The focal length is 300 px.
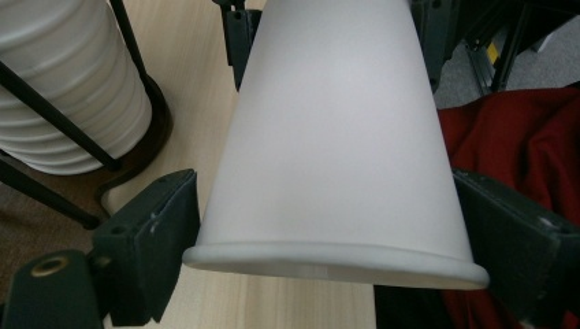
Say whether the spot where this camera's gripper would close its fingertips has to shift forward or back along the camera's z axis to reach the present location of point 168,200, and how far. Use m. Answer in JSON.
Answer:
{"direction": "back", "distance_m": 0.040}

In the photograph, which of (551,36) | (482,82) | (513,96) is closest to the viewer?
(513,96)

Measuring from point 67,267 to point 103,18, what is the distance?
128mm

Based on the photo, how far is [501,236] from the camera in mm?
65

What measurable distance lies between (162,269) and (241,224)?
29 millimetres

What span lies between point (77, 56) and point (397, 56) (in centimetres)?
13.2

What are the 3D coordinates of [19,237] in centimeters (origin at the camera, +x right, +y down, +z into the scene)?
(-15.3, 4.1, 16.7)

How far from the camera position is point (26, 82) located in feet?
0.390

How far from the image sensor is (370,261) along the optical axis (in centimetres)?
4.8

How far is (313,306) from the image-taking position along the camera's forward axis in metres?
0.186

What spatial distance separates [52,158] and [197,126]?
0.299 feet

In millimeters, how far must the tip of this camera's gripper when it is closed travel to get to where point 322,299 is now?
109

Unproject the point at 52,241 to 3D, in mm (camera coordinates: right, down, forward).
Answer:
(-136, 44, 168)

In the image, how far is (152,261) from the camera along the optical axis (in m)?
0.065

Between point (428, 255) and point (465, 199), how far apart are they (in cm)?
3.5

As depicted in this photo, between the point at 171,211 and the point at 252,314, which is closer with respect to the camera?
the point at 171,211

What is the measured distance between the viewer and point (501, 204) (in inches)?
2.60

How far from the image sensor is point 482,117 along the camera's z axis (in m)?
0.295

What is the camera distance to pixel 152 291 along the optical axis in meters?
0.066

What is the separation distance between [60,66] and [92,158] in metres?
0.070

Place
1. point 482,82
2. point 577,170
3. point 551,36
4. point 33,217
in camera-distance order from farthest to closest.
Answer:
point 551,36 → point 482,82 → point 577,170 → point 33,217

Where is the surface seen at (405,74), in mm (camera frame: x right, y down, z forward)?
(28, -22, 73)

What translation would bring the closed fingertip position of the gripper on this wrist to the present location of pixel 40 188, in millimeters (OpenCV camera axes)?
(-118, 3, 14)

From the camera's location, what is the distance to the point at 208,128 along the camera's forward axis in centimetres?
22.8

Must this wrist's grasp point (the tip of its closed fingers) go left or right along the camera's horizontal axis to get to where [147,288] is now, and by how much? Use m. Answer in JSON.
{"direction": "left", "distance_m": 0.041}

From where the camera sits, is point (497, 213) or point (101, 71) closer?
point (497, 213)
